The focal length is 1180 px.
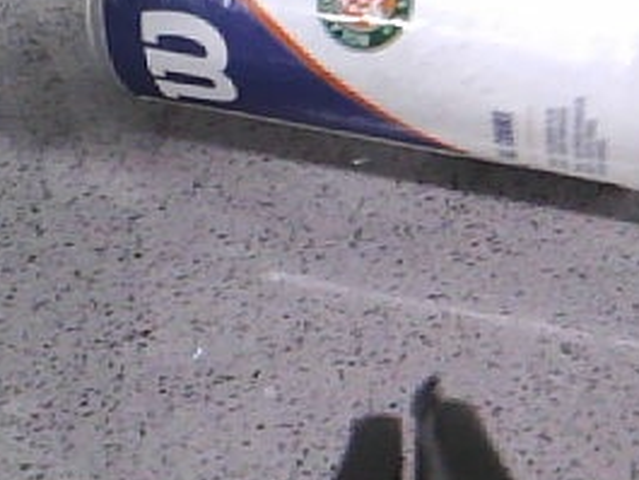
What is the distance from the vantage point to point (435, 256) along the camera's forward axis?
0.352 meters

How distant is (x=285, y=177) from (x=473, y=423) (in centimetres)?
28.2

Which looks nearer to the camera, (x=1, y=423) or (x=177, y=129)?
(x=1, y=423)

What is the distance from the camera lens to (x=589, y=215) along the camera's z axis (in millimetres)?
357

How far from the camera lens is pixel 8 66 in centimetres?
46.0

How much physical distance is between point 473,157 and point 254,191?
73 mm

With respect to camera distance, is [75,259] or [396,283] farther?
[75,259]

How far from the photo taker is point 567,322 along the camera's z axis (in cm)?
32.6

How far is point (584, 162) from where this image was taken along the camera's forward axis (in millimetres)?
339

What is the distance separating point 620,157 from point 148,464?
152 mm

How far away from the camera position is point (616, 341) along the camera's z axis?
1.044 feet

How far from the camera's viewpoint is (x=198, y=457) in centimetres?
30.8

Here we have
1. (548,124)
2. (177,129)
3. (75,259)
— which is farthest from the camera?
(177,129)

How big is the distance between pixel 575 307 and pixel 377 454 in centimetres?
23.6

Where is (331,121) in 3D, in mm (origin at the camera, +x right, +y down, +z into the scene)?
(4, -37, 372)

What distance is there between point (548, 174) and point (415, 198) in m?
0.043

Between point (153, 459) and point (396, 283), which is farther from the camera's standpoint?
point (396, 283)

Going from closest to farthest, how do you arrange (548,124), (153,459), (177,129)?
(153,459)
(548,124)
(177,129)

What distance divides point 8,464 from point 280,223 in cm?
10.8

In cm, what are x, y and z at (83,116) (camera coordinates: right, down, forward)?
(-8.4, -4.4, 42.9)

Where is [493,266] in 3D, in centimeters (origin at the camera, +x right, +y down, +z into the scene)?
(5.1, 0.8, 34.5)

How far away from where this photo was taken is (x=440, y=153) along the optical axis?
388 mm

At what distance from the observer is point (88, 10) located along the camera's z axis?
0.385m
